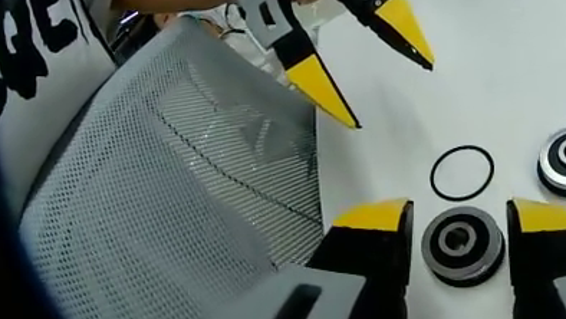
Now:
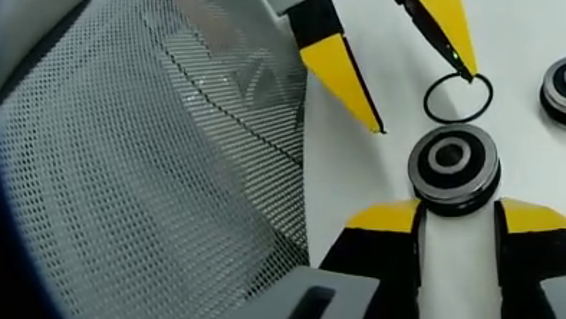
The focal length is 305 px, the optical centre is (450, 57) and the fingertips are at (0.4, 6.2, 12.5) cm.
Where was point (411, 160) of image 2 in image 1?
[424, 240]
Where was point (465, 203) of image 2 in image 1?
[476, 278]
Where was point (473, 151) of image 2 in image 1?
[478, 234]
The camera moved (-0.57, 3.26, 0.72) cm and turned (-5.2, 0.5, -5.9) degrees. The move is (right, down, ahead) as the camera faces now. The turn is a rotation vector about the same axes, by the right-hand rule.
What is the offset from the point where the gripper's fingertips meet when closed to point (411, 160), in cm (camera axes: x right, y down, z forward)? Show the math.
Same point in image 1: (424, 240)
Lens distortion: too large to triangulate
Depth by eye ~ 13.6 cm
Right of the camera ~ -1.8 cm
Down from the camera ~ 4.8 cm
Offset = (right, down, depth) - fingertips = (-1.8, 4.8, 13.6) - (0.4, 6.2, 12.5) = (-2.2, -1.4, 1.1) cm
Is that point where the fingertips would close? maybe
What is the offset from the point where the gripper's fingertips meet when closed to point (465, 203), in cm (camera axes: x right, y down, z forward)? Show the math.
Same point in image 1: (476, 278)
Lens distortion: too large to triangulate
Depth by eye ~ 11.8 cm
Right of the camera ~ 0.6 cm
Down from the camera ~ 6.1 cm
Offset = (right, down, depth) - fingertips = (0.6, 6.1, 11.8) - (0.4, 6.2, 12.5) = (0.2, -0.1, -0.7) cm
Is that point where the fingertips would close? yes
